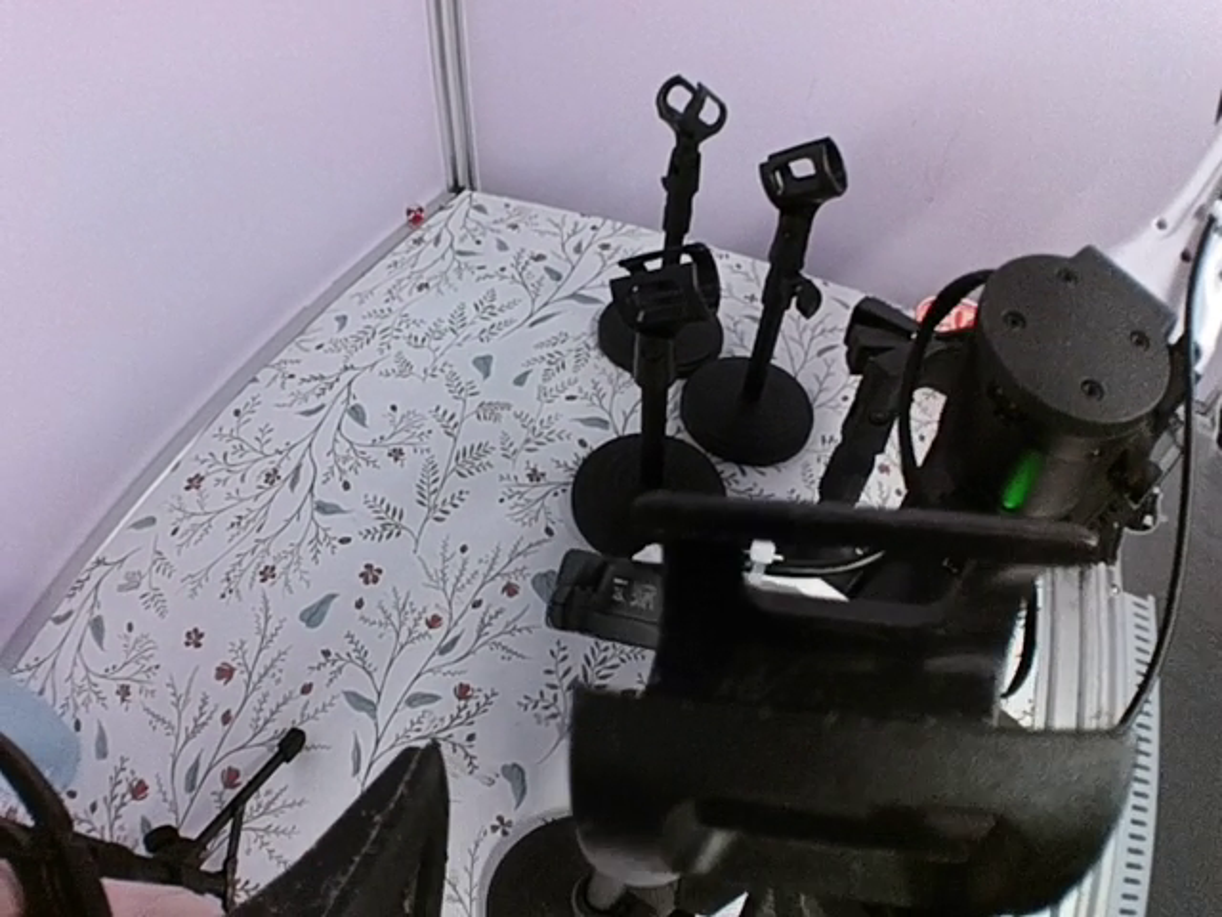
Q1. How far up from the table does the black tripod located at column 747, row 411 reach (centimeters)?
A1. 23.4 centimeters.

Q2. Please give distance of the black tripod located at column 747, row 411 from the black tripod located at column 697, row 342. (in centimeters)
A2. 8.9 centimeters.

